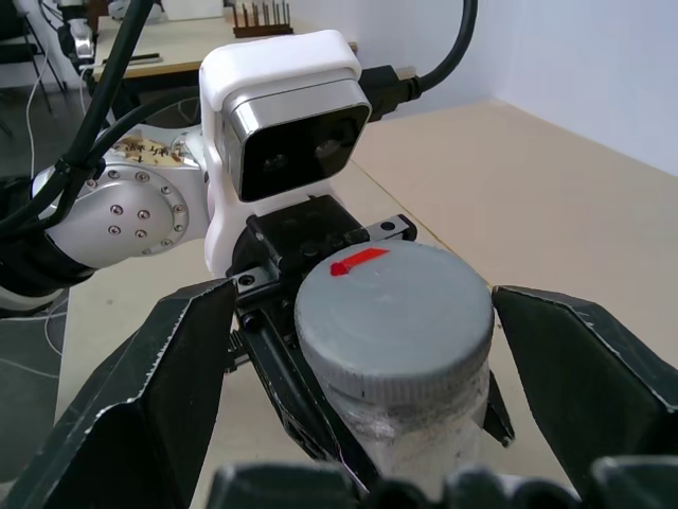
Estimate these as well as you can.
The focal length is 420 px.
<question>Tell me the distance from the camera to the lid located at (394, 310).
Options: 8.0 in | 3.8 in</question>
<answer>3.8 in</answer>
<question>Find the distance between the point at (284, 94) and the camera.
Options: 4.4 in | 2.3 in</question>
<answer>4.4 in</answer>
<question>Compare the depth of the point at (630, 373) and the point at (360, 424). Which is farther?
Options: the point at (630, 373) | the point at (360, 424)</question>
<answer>the point at (360, 424)</answer>
